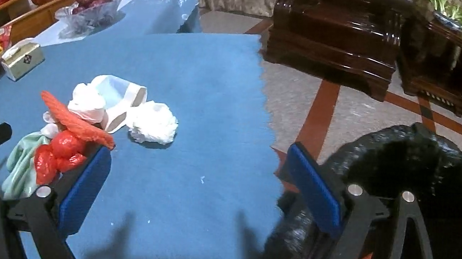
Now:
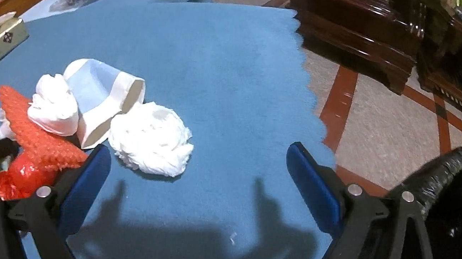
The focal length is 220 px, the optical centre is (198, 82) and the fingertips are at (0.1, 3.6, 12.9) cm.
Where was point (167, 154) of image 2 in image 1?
[162, 129]
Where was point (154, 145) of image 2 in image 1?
[154, 124]
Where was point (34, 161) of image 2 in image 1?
[78, 132]
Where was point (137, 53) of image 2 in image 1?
[139, 72]
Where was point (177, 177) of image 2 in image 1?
[168, 145]
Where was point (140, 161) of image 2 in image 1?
[145, 132]
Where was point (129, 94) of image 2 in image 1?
[137, 96]
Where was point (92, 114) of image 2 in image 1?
[112, 110]
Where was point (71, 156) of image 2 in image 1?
[101, 132]
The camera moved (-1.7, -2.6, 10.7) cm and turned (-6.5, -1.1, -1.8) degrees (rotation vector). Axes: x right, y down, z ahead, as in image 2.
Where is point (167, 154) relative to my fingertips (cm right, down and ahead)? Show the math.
Match in image 1: (162, 129)
Lens distortion: small
Corrected for the turn = (162, 129) rotated by (6.5, 1.1, 1.8) degrees = (166, 102)
Parallax in y = 102 - 154 = -52 px
Pixels from centre = 102 - 82 = 20 px
Depth = (focal length × move down - pixels from centre × move ahead) / parallax = (220 × (-2.6) - 20 × 10.7) / (-52) = (-572 - 214) / (-52) = -786 / (-52) = 15.1 cm
Right of the camera ≈ -2.3 cm
Down from the camera ≈ 5.2 cm
Offset = (right, down, depth) - fingertips = (-2.3, 5.2, 15.1) - (0.1, 3.6, 12.9) = (-2.4, 1.6, 2.2) cm
If I closed now, would that point be between the fingertips? no
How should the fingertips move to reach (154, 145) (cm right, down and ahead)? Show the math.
Match in image 1: (154, 124)
Lens distortion: small
Corrected for the turn = (154, 124) rotated by (6.5, 1.1, 1.8) degrees = (158, 97)
Parallax in y = 97 - 145 = -48 px
Pixels from centre = 97 - 82 = 15 px
Depth = (focal length × move down - pixels from centre × move ahead) / parallax = (220 × (-2.6) - 15 × 10.7) / (-48) = (-572 - 160.5) / (-48) = -732.5 / (-48) = 15.3 cm
Right of the camera ≈ -3.2 cm
Down from the camera ≈ 4.6 cm
Offset = (right, down, depth) - fingertips = (-3.2, 4.6, 15.3) - (0.1, 3.6, 12.9) = (-3.3, 1.0, 2.4) cm
If I closed now, would that point be between the fingertips? no
